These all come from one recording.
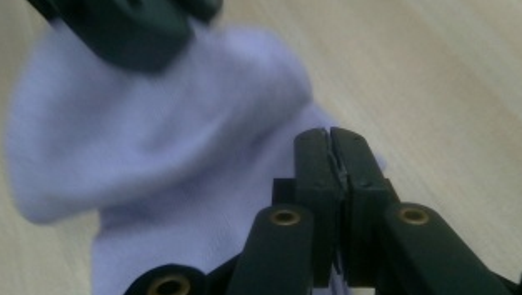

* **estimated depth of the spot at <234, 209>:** 111 mm
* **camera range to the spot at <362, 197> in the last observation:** 69 mm
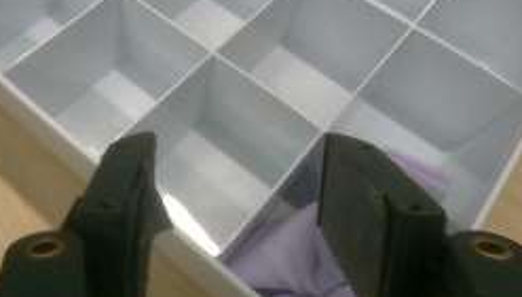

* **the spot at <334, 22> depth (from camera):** 259 mm
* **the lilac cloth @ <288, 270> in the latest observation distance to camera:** 197 mm
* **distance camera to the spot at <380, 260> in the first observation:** 67 mm
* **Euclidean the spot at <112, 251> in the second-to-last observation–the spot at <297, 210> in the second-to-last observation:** 70 mm
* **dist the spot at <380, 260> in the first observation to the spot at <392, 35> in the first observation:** 106 mm
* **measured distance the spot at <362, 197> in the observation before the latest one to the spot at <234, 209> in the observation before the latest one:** 51 mm
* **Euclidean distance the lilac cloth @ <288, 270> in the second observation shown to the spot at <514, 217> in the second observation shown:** 138 mm
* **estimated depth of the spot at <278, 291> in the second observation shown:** 198 mm
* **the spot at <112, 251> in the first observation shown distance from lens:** 112 mm
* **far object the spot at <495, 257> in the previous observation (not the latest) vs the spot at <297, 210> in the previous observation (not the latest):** the spot at <495, 257> in the previous observation (not the latest)
